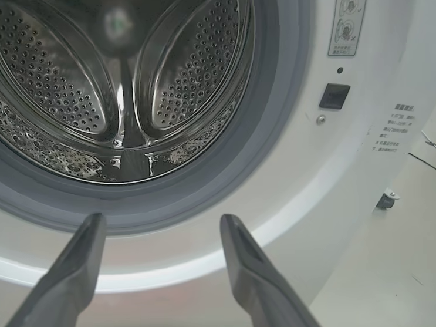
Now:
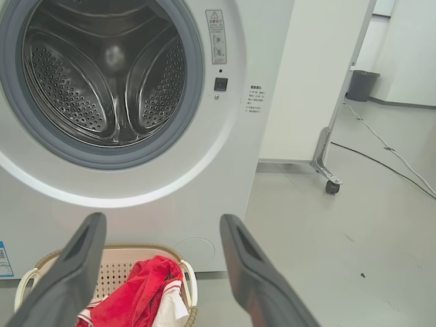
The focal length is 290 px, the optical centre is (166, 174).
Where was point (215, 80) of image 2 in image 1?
[325, 87]
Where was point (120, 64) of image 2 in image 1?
[127, 38]
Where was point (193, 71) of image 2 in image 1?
[289, 68]
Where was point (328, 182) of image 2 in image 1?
[382, 196]
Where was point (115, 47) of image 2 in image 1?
[120, 11]
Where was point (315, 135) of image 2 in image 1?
hidden
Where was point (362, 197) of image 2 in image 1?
[419, 213]
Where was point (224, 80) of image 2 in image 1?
[342, 89]
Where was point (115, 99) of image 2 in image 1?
[118, 89]
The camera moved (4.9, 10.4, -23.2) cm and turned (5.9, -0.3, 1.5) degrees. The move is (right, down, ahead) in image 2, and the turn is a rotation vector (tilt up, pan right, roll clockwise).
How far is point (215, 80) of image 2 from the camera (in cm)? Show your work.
In image 1: (325, 87)
Lens distortion: small
With the camera's turn undone = (325, 87) rotated by (-5.9, 0.3, -1.5) degrees = (321, 114)
Shift in x = 321 − 215 = 106 px
Pixels from centre = 321 − 166 = 155 px
Depth = (focal length × move right − pixels from centre × move ahead) ÷ shift = (290 × 4.9 − 155 × (-23.2)) ÷ 106 = (1421 − (-3596)) ÷ 106 = 5017 ÷ 106 = 47.3 cm
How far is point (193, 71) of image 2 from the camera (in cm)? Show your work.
In image 1: (289, 68)
Lens distortion: small
With the camera's turn undone = (289, 68) rotated by (-5.9, 0.3, -1.5) degrees = (284, 97)
Shift in x = 284 − 193 = 91 px
Pixels from centre = 284 − 166 = 118 px
Depth = (focal length × move right − pixels from centre × move ahead) ÷ shift = (290 × 4.9 − 118 × (-23.2)) ÷ 91 = (1421 − (-2737.6)) ÷ 91 = 4158.6 ÷ 91 = 45.7 cm
